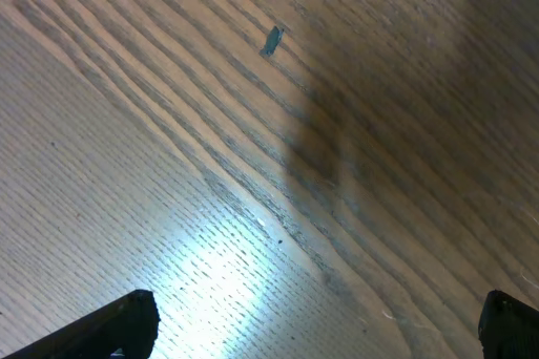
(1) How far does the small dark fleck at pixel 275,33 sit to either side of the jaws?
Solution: Left by 0.017 meters
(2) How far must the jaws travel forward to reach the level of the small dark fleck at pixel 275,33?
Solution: About 0.109 meters
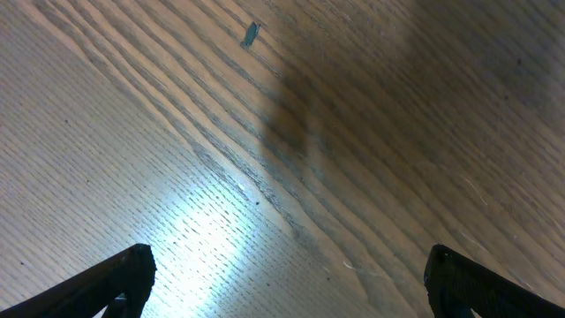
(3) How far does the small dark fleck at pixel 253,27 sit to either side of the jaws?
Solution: Left by 0.017 meters
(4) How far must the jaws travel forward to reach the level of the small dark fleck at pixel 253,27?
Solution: About 0.109 meters
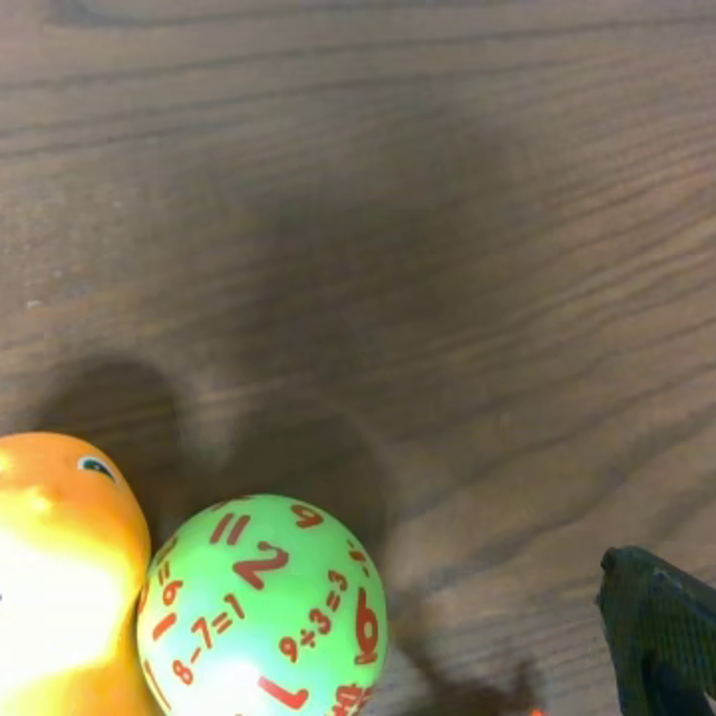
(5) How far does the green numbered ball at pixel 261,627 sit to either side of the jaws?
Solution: Left by 0.007 meters
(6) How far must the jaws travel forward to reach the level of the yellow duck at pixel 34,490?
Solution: About 0.056 meters
